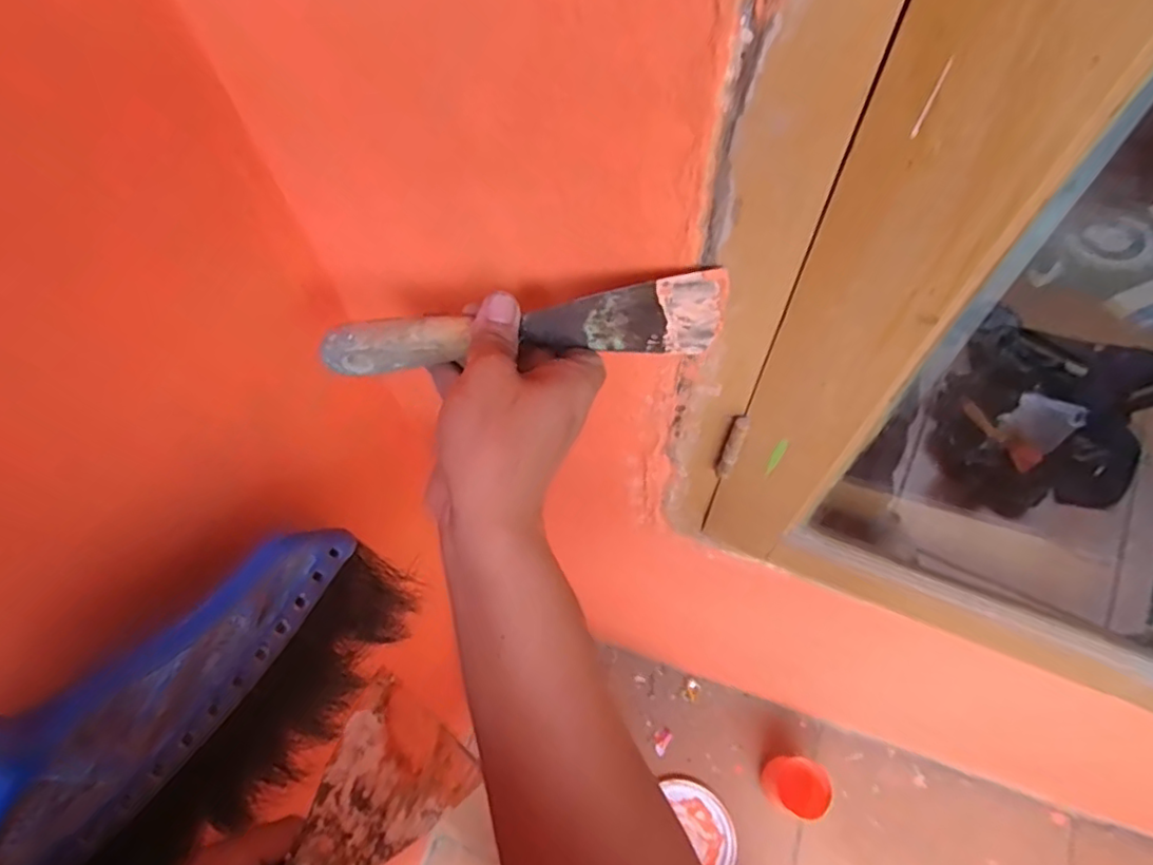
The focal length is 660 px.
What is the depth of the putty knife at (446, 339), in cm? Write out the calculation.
Opposite edges: (328, 368), (725, 304)
True span across the view ≈ 20.5 cm
Span in pixels = √((725 - 328)² + (368 - 304)²) = 402 px
Distance from the camera = focal length × true span / span in pixels = 660 × 20.5 / 402 = 33.7 cm
